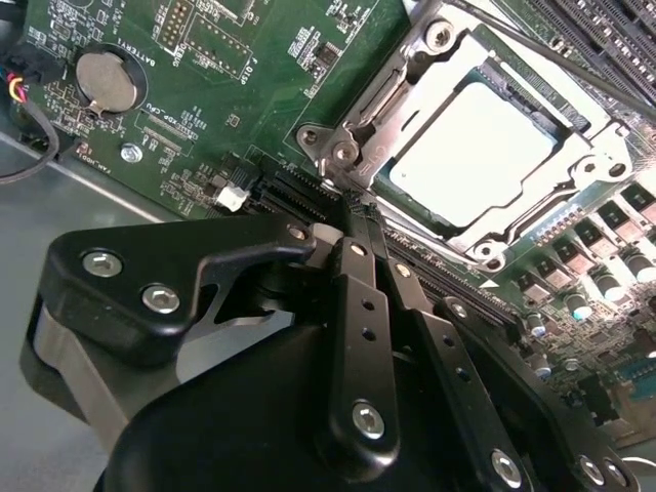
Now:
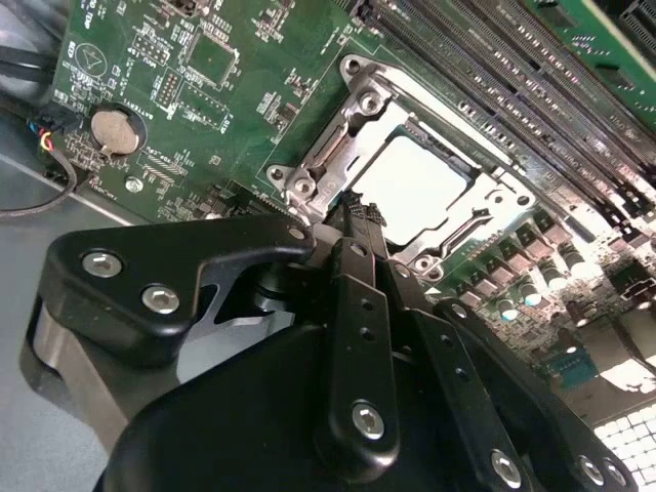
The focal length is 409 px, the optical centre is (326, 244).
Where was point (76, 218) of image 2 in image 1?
[61, 195]
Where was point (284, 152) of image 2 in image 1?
[320, 108]
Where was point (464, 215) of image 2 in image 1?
[543, 189]
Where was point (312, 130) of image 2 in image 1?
[357, 79]
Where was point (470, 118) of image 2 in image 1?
[565, 59]
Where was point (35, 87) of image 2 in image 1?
[6, 28]
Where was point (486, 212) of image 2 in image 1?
[570, 185]
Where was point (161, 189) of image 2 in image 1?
[165, 158]
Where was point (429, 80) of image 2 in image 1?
[517, 7]
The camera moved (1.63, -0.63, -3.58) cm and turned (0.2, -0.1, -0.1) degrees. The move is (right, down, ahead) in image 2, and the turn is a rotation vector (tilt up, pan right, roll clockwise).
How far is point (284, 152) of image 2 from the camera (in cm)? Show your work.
In image 1: (320, 108)
Lens distortion: small
Without the rotation = (320, 108) rotated by (-0.2, 0.1, 0.1) degrees = (321, 110)
Disparity in y = 110 - 152 = -42 px
Pixels from centre = 110 - 244 = -134 px
Depth = (focal length * move down - pixels from centre * move ahead) / disparity = (409 * (-0.63) - (-134) * (-3.58)) / (-42) = (-257.67 - 479.72) / (-42) = -737.39 / (-42) = 17.6 cm
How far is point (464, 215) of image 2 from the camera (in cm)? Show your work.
In image 1: (543, 189)
Lens distortion: small
Without the rotation = (543, 189) rotated by (-0.2, 0.1, 0.1) degrees = (544, 191)
Disparity in x = 544 - 464 = 80 px
Pixels from centre = 544 - 326 = 218 px
Depth = (focal length * move right - pixels from centre * move ahead) / disparity = (409 * 1.63 - 218 * (-3.58)) / 80 = (666.67 - (-780.44)) / 80 = 1447.11 / 80 = 18.1 cm
